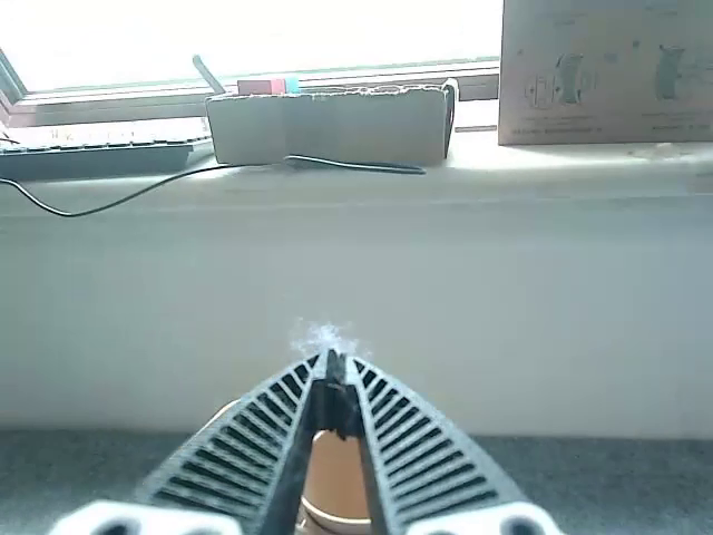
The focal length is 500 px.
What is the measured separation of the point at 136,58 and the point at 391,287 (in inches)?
22.32

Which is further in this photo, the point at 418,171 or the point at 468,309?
the point at 468,309

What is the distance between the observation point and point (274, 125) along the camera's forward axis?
37.7 cm

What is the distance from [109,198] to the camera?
40.3 centimetres

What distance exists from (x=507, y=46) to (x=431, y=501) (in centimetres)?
40.5

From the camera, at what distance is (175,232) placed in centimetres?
43.9

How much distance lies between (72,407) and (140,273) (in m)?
0.190

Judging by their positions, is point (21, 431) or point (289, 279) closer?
point (289, 279)

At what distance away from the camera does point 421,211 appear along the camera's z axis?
0.406m

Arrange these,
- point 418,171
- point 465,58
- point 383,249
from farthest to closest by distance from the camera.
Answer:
1. point 465,58
2. point 383,249
3. point 418,171

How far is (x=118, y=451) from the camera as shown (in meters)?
0.504

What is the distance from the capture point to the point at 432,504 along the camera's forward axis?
8.1cm

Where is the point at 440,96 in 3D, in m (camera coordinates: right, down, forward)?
(0.049, -0.117, 0.343)

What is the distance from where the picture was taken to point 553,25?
0.387 meters

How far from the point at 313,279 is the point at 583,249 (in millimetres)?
226

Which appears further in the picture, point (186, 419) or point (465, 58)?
point (465, 58)

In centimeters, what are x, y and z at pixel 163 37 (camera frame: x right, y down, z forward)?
(-29.4, -32.9, 72.0)

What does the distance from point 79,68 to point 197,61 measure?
8.92 inches

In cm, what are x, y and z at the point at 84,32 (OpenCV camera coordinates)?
(-41.2, -33.9, 72.5)

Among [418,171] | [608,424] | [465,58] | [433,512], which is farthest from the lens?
[465,58]

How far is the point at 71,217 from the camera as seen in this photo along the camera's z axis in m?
0.444

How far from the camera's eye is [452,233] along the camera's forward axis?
0.412m
